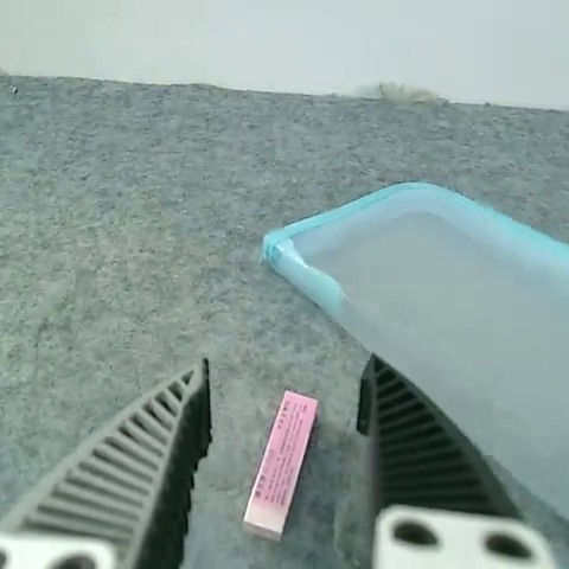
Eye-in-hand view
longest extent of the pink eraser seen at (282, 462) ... 6 cm
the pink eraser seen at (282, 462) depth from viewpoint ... 21 cm
